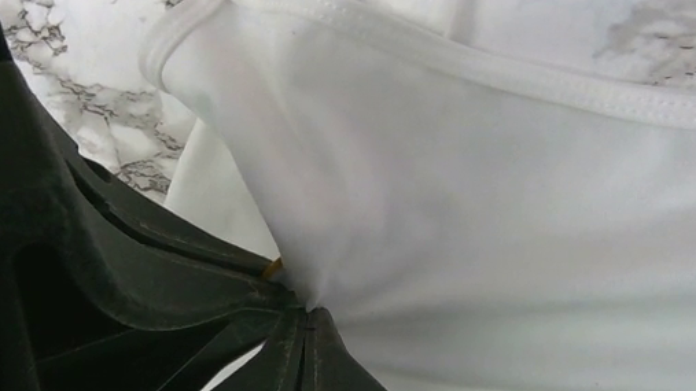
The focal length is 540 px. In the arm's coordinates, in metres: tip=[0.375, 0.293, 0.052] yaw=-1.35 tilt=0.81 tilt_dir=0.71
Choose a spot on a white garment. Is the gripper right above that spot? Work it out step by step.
White garment: at (536, 236)
Going straight down, the gripper lands at: (345, 299)
Gap right in the image: about 0.055 m
Gap up in the image: about 0.023 m
Image right, in the arm's axes = (cos(yaw), sin(yaw)) = (cos(-1.35), sin(-1.35)) = (0.219, -0.976)
Image up, in the arm's axes = (-sin(yaw), cos(yaw)) = (0.976, 0.219)
Move = gap right * image right + gap up * image up = 0.055 * (0.219, -0.976) + 0.023 * (0.976, 0.219) = (0.034, -0.049) m
Goal = tip + move = (0.375, 0.293) + (0.034, -0.049) = (0.409, 0.244) m
Length of the move = sqrt(0.034^2 + (-0.049)^2) = 0.060 m
Lined up (within 0.02 m)? 0.060 >= 0.02, so no
